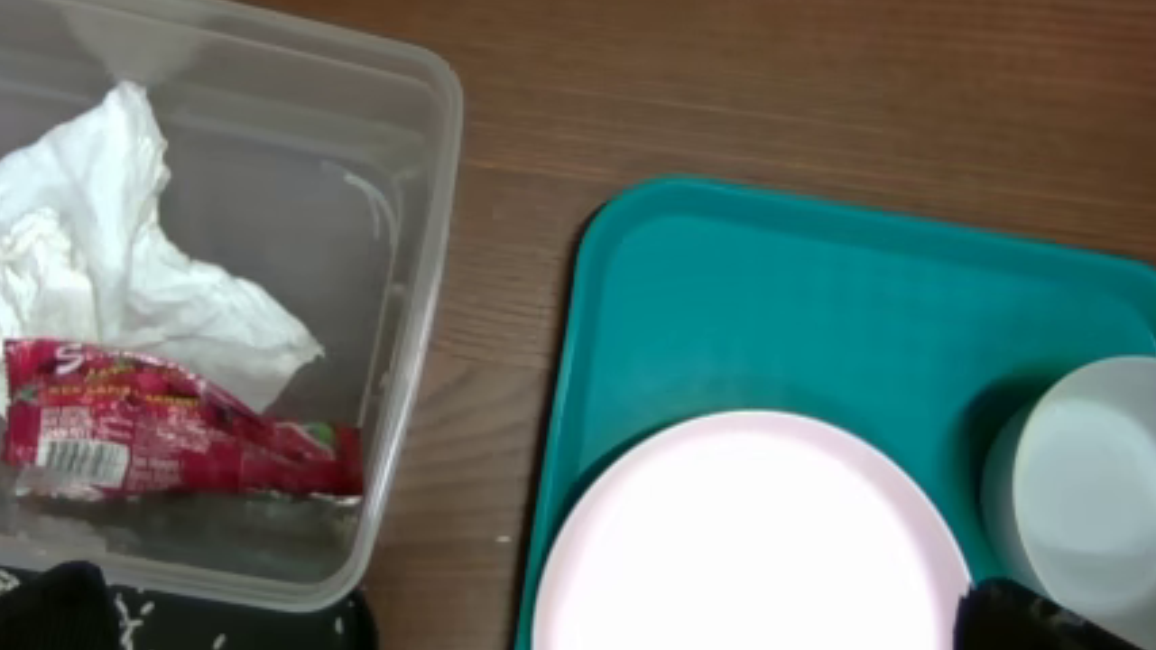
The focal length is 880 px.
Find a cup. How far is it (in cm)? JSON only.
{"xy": [1141, 502], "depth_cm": 39.4}
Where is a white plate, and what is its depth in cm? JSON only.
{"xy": [756, 572], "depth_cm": 37.2}
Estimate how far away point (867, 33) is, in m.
0.43
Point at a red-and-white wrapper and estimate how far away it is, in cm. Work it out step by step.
Location: (123, 429)
Endpoints: (7, 418), (348, 427)
Span in pixels = √((348 - 7)² + (427 - 418)²) = 341 px
Physical span ≈ 12.4 cm
Distance = focal length × physical span / span in pixels = 880 × 12.4 / 341 = 32.0 cm
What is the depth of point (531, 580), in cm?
35.6
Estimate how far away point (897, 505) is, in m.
0.38
